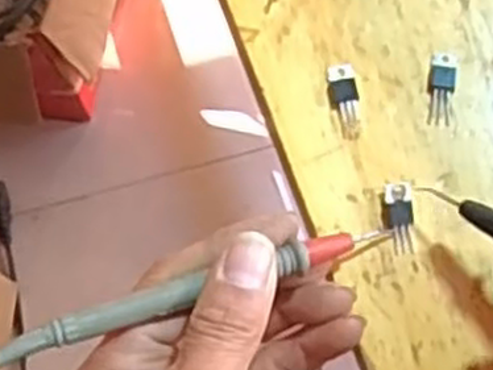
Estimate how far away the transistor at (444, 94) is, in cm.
37.8
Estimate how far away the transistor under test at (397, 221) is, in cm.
36.3
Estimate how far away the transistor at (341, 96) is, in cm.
37.7
